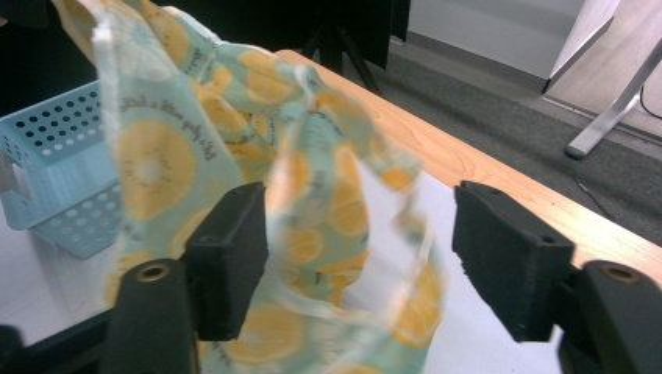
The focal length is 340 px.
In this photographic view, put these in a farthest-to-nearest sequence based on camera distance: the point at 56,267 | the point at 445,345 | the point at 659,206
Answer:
the point at 659,206 > the point at 56,267 > the point at 445,345

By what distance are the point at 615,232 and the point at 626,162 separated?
1139 mm

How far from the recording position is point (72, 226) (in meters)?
0.332

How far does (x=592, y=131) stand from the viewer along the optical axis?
127.1 cm

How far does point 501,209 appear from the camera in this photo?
8.1 centimetres

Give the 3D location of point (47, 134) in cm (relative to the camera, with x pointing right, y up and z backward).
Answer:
(-37.3, 6.8, -44.4)

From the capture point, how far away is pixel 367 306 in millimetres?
316

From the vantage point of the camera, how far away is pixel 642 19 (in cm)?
180.8

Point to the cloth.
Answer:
(347, 206)

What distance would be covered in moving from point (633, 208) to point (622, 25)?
1275 millimetres

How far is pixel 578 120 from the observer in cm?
135.8

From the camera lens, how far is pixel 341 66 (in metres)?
1.550

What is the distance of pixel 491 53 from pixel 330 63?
73.7 cm

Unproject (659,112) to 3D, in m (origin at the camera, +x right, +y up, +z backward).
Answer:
(1.329, 0.297, -1.363)

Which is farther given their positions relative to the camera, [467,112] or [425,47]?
[425,47]

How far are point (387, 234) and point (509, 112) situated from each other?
1.309m

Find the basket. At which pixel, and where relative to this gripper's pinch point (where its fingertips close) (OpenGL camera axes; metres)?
(56, 165), offset (-0.385, 0.035, -0.351)

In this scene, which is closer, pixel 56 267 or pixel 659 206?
pixel 56 267

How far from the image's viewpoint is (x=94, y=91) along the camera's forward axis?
45.5 cm
